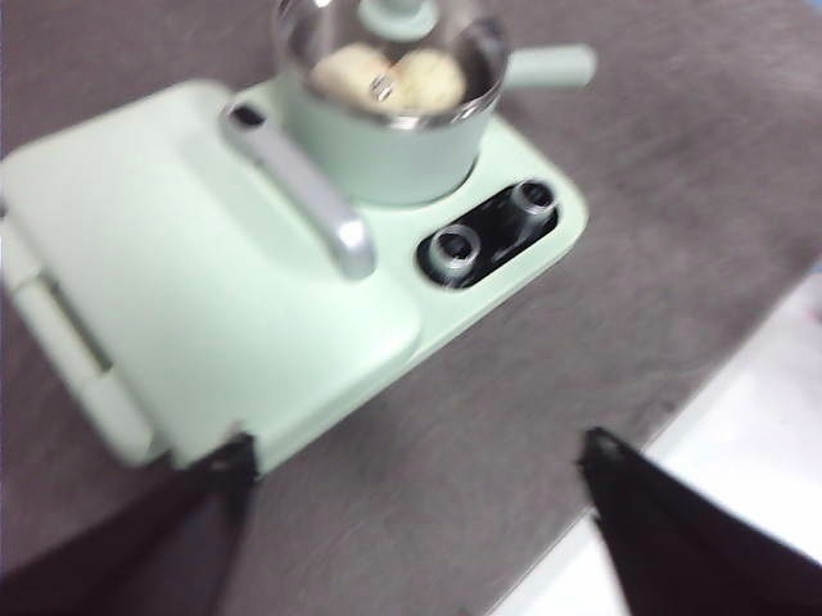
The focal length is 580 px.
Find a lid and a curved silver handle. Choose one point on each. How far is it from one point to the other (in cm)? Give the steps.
Lid: pixel (406, 64), depth ≈ 38.4 cm
Curved silver handle: pixel (254, 135), depth ≈ 35.7 cm
Difference in the image plane ≈ 10.7 cm
Depth difference = 38.4 - 35.7 = 2.7 cm
Straight-line distance = sqrt(difference in the image plane^2 + depth difference^2) = sqrt(10.7^2 + 2.7^2) = 11.0 cm
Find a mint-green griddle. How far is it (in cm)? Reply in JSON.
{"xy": [195, 313], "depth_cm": 33.4}
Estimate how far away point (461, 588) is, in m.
0.37
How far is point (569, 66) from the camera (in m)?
0.45
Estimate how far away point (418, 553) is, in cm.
37.4
